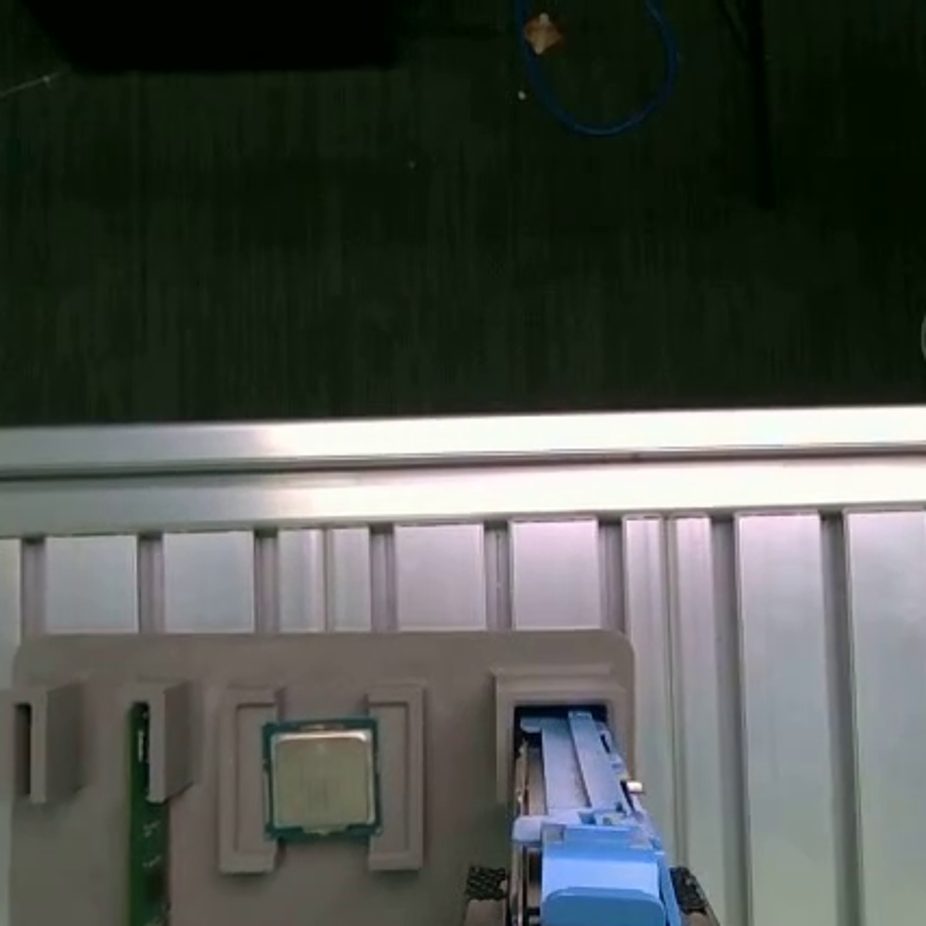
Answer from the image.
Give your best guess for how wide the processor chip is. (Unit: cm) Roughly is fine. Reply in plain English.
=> I'd estimate 4 cm.
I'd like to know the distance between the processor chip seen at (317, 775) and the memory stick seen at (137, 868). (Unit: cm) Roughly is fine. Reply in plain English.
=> They're about 6 cm apart.
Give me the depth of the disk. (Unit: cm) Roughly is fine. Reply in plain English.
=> Close to 12 cm.
